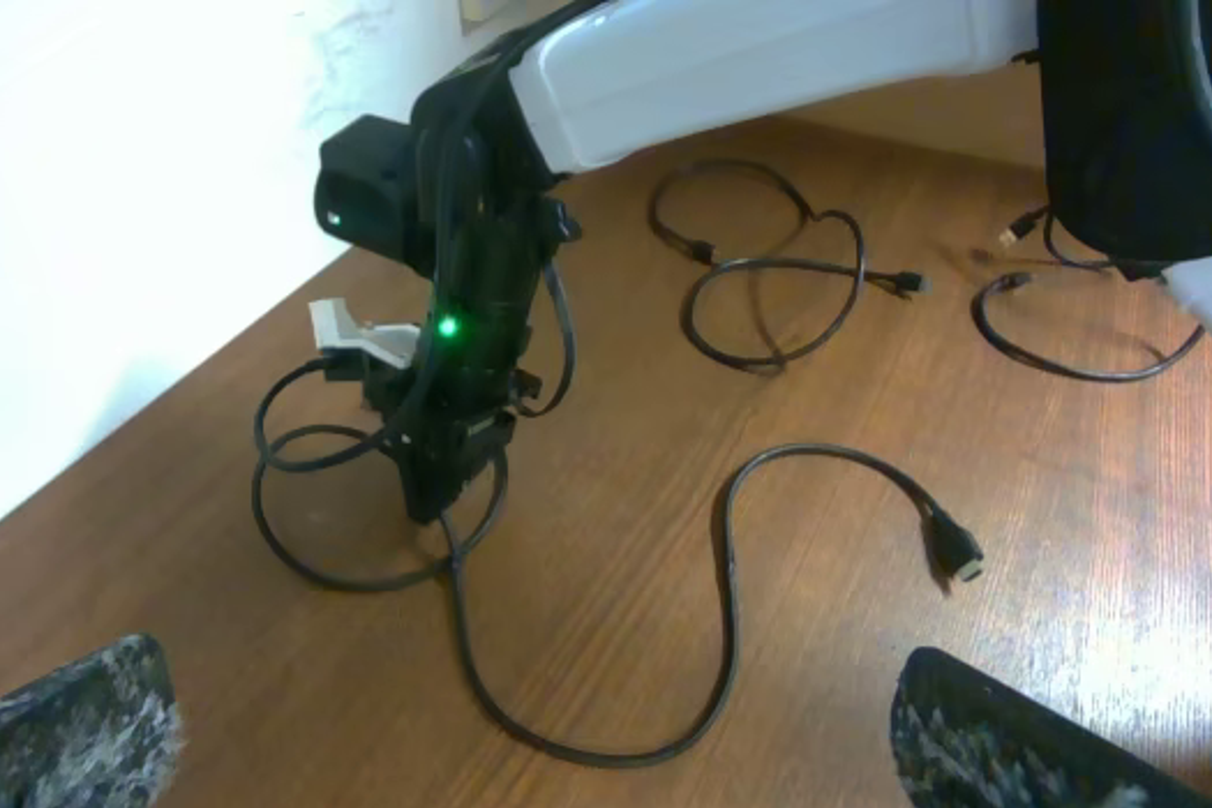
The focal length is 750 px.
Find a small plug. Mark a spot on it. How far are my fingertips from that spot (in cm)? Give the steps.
Where the fingertips would meet: at (538, 682), depth ≈ 9.5 cm
Small plug: at (956, 555), depth ≈ 46.0 cm
Forward = object depth - fingertip depth = 46.0 - 9.5 = 36.5 cm
Right of the fingertips ≈ 25.5 cm
Down from the fingertips ≈ 5.1 cm
Straight-line distance = √(forward² + right² + down²) = √(36.5² + 25.5² + 5.1²) = 44.8 cm
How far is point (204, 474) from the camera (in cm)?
54.5
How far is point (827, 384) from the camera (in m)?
0.576
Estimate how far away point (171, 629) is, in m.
0.459
